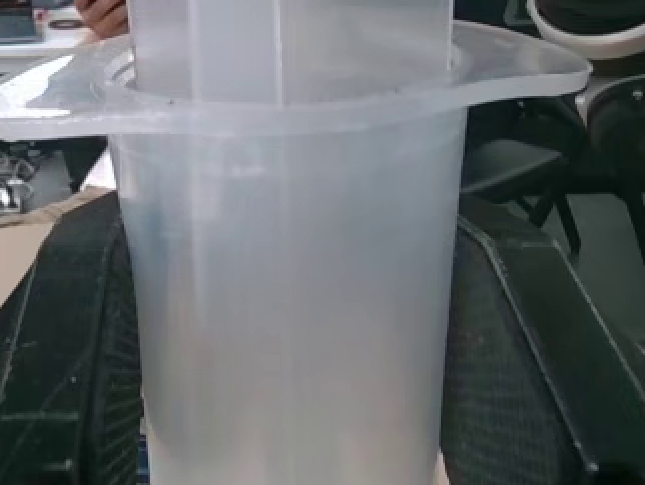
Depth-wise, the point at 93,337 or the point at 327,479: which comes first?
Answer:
Looks like the point at 93,337.
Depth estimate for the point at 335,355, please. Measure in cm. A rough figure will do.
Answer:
8 centimetres, roughly.
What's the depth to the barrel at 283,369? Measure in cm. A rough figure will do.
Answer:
Somewhere near 8 centimetres.
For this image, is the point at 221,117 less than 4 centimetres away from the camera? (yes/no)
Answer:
no
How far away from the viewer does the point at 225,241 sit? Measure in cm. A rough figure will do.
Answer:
I'd estimate 8 centimetres.
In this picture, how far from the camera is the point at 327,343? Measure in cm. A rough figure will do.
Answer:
It's about 8 centimetres away.
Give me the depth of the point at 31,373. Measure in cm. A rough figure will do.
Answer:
Its depth is about 6 centimetres.
